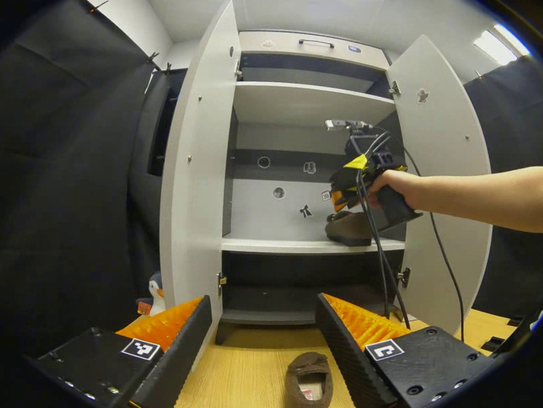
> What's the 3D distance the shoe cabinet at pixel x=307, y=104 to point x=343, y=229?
~41.4 cm
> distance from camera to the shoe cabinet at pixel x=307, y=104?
~56.2 cm
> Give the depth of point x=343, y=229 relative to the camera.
~49.5 cm
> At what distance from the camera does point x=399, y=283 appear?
~47.0 cm
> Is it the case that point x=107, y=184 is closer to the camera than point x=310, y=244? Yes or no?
no
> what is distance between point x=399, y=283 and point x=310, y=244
~29.2 cm
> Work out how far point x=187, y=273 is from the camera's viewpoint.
~25.1 cm
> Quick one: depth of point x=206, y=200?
~35.1 cm
